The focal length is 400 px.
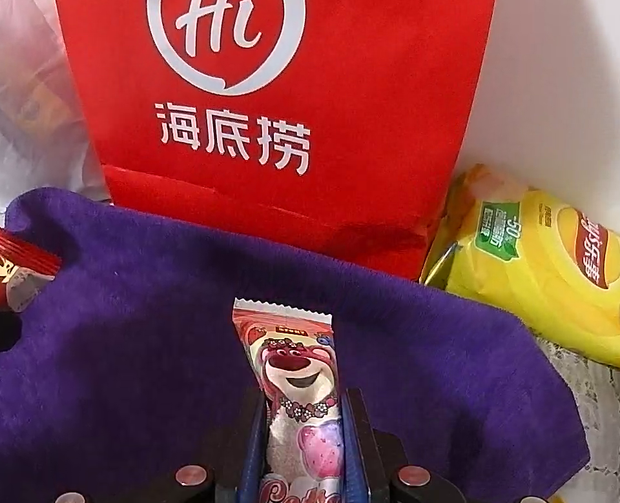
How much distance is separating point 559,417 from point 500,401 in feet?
0.12

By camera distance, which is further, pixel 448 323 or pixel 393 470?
pixel 448 323

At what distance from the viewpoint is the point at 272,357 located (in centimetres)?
11.9

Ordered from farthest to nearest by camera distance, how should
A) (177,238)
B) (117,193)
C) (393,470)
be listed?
(117,193) > (177,238) > (393,470)

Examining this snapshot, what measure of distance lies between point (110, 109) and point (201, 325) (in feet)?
0.47

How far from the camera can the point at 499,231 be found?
0.695 feet

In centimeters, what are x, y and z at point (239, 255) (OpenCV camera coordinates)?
(-3.8, 0.2, 21.7)

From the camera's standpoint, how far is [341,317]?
21.0 cm

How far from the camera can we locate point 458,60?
0.422 feet

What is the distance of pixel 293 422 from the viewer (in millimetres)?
101

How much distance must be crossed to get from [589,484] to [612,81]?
24.6cm

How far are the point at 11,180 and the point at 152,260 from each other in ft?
0.49

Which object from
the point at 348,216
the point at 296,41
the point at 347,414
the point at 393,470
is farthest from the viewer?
the point at 348,216

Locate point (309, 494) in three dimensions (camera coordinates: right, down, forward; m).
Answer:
(0.000, 0.060, 0.085)

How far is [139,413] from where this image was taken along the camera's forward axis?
172 mm

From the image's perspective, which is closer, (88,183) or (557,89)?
(557,89)

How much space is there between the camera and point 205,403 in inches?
7.03

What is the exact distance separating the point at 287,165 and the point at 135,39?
0.352 feet

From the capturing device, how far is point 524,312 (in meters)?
0.20

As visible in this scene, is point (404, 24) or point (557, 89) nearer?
point (404, 24)

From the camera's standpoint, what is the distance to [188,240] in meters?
0.22

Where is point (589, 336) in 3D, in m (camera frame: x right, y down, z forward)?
(0.168, 0.045, 0.191)

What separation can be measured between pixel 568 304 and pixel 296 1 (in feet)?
0.68
